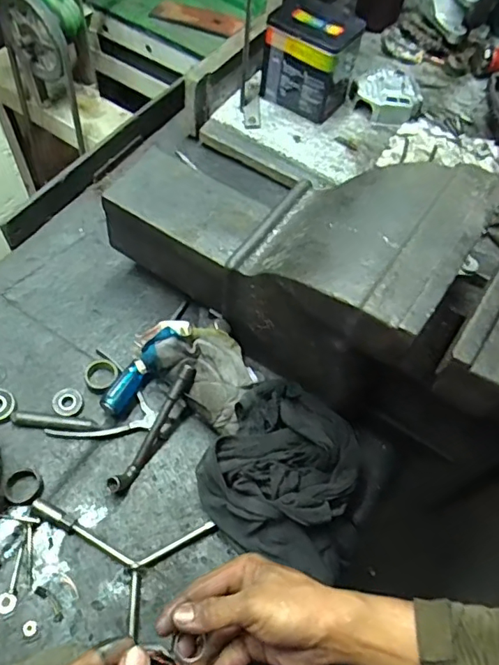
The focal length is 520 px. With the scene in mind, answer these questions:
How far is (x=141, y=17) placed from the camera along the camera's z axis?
115.2cm

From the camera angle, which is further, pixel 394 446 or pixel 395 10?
pixel 395 10

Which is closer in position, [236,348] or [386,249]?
[386,249]

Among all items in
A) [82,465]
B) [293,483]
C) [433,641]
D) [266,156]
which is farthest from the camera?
[266,156]

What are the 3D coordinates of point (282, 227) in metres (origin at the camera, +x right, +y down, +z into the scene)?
(0.033, -0.107, 0.544)

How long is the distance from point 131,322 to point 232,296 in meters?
0.202

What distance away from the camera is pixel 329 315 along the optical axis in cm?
43.9

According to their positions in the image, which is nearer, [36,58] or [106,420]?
[106,420]

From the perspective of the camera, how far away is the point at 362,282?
420 millimetres

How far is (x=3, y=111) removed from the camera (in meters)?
1.126

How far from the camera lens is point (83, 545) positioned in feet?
1.772

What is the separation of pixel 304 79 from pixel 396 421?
1.831 ft

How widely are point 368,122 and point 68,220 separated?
0.517 meters

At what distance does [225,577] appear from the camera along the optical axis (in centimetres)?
41.8

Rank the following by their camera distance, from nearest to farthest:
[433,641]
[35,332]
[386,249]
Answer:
[433,641], [386,249], [35,332]

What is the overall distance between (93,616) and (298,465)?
0.863 ft

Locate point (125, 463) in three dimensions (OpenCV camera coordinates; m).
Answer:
(-0.147, 0.156, 0.595)

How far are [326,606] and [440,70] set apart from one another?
94.8 cm

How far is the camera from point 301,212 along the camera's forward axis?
0.547m

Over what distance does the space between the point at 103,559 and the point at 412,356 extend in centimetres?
38.6

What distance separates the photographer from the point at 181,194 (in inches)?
23.92

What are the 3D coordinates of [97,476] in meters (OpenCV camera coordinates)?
(-0.178, 0.169, 0.584)

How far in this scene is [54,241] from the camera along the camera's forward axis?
0.752 metres
